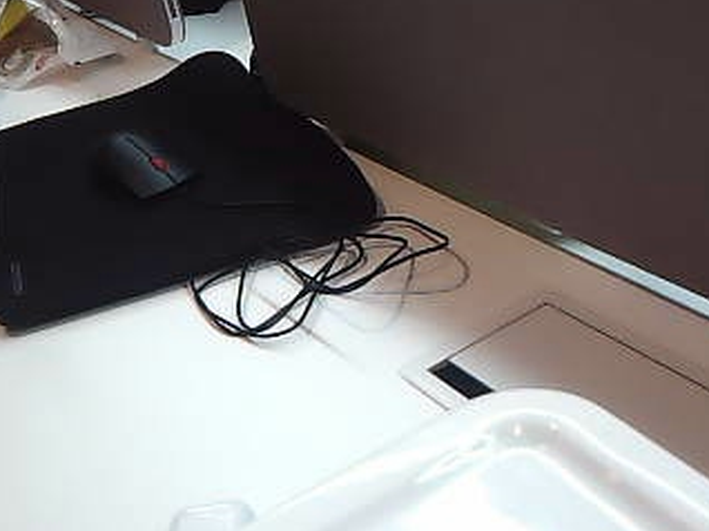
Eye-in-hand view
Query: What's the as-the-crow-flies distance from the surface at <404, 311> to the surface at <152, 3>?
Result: about 24.3in
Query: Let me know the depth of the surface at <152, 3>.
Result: about 44.1in
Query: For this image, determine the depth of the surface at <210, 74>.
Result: about 38.4in
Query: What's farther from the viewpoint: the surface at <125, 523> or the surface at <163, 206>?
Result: the surface at <163, 206>
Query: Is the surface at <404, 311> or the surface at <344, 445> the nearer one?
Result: the surface at <344, 445>
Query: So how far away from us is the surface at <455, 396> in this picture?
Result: about 22.5in
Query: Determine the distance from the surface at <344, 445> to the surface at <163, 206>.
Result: about 12.1in
